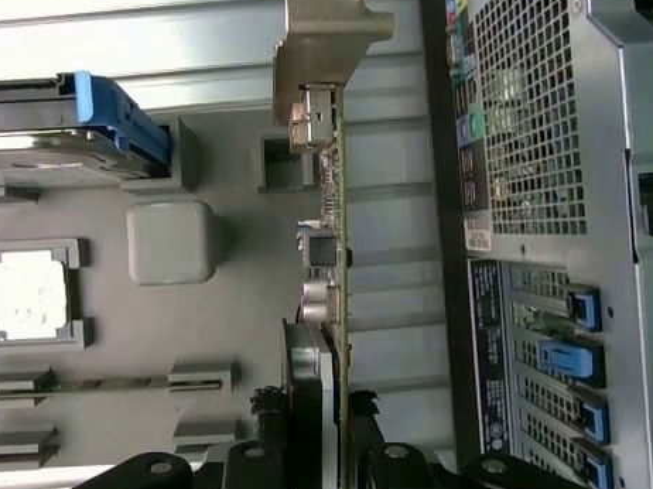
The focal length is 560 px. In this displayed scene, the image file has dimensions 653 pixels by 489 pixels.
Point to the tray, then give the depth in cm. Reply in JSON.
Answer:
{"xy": [118, 324], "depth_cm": 32.3}

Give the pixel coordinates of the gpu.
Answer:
(322, 224)

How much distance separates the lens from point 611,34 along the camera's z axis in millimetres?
183

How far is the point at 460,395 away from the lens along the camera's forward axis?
334 millimetres

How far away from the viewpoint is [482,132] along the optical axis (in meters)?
0.294

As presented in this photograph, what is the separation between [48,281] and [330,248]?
0.716 ft

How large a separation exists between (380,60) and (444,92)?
0.045 m

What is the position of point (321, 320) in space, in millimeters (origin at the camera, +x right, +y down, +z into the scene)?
(-2, 22, 159)

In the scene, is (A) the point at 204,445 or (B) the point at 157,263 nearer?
(B) the point at 157,263

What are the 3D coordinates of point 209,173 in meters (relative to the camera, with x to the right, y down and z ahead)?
(-0.070, -0.043, 0.329)

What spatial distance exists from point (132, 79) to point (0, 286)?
0.143 meters

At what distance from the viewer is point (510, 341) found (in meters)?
0.328

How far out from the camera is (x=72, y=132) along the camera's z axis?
0.582 feet

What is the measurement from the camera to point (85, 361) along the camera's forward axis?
32.1cm

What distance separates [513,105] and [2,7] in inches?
11.75

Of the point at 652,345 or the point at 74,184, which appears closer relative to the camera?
the point at 652,345

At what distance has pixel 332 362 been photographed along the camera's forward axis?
14.3cm

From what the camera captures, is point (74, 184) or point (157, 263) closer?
point (157, 263)

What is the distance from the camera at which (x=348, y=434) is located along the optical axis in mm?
137
